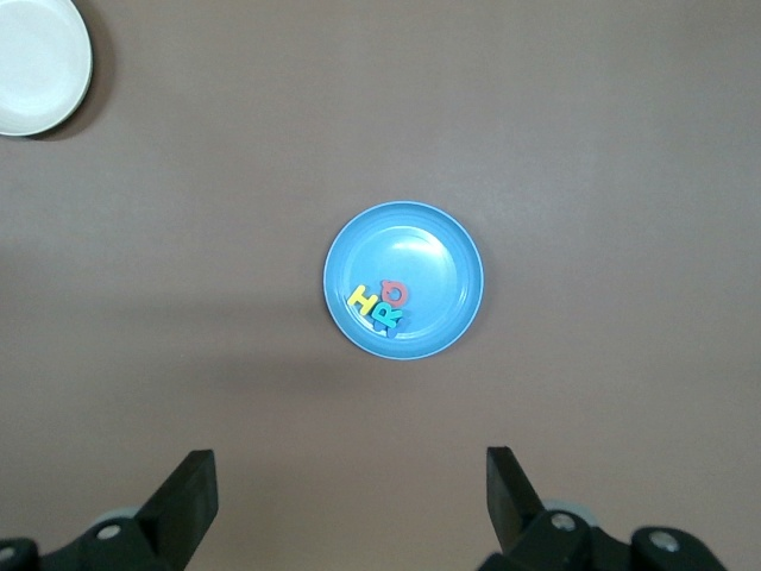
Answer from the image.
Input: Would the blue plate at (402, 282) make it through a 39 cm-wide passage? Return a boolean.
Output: True
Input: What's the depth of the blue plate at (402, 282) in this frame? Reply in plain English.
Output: The blue plate at (402, 282) appears at a camera distance of 58.8 cm.
